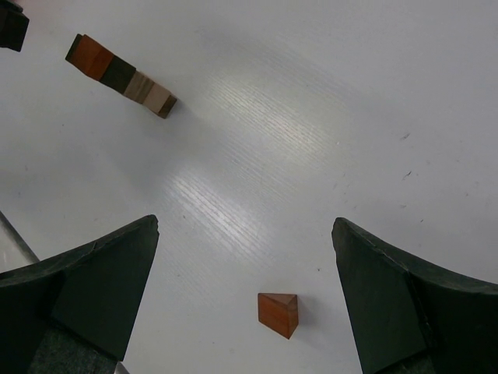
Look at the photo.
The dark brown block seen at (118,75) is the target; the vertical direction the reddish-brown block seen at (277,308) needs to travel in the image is up.
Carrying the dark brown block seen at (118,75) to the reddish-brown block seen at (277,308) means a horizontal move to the right in the frame.
